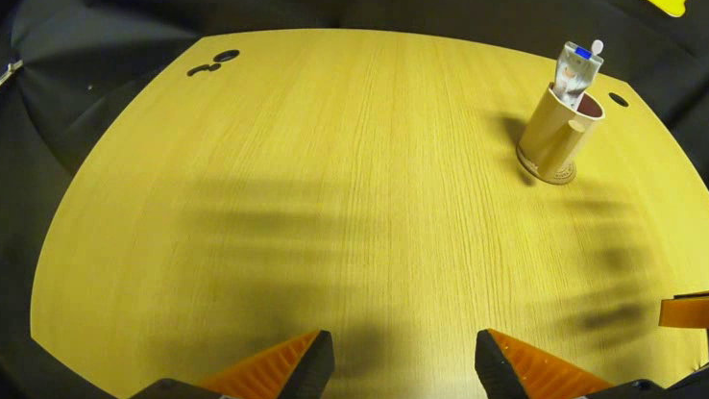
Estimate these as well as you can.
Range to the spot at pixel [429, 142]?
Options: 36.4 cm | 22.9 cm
36.4 cm
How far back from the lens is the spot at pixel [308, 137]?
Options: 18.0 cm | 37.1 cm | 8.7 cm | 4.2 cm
37.1 cm
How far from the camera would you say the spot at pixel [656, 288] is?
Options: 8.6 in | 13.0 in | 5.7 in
8.6 in
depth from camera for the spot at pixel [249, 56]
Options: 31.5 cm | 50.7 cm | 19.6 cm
50.7 cm
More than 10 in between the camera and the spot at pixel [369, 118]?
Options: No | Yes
Yes
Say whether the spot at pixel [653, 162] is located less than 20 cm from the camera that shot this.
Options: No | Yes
No
